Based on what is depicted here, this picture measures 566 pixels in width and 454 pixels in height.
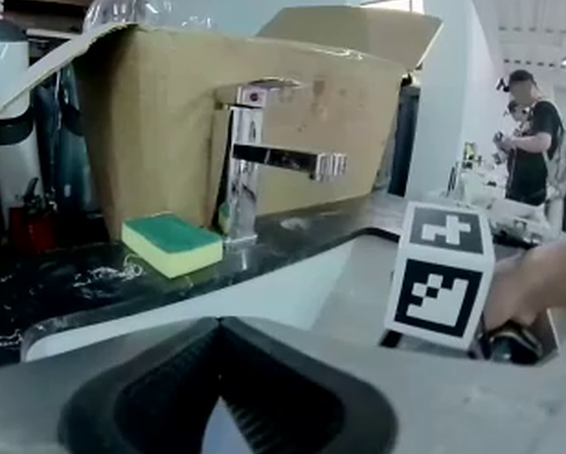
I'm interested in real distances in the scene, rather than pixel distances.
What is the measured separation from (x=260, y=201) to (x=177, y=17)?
31.2cm

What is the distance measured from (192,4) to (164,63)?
227 mm

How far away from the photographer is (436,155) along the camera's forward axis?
1.338m

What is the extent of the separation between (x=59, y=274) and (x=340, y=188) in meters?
0.479

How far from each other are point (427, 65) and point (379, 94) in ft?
3.519

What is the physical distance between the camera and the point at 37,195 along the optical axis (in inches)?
23.06

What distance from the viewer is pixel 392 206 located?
56.6 cm

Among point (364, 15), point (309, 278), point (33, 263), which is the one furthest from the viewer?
point (364, 15)

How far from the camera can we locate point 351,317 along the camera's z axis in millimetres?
415

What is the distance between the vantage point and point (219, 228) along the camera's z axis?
31.2 centimetres

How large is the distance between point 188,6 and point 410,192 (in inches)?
56.48

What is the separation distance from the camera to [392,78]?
0.495 metres

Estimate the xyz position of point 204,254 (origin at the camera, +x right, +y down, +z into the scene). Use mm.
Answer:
(-68, 26, 242)

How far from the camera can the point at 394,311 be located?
0.665 feet

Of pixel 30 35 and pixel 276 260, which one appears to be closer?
pixel 276 260

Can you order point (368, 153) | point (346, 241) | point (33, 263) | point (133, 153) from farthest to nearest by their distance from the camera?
1. point (368, 153)
2. point (346, 241)
3. point (133, 153)
4. point (33, 263)

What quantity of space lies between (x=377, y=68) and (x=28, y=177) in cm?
117.6

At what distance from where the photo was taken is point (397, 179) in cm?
159.1

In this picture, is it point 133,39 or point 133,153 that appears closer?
point 133,39

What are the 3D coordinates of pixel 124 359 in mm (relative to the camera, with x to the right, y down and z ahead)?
(-43, 40, 70)

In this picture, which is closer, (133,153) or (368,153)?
(133,153)

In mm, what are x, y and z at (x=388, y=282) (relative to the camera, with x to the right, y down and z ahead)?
(149, 79, 400)

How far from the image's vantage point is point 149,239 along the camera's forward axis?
0.753ft
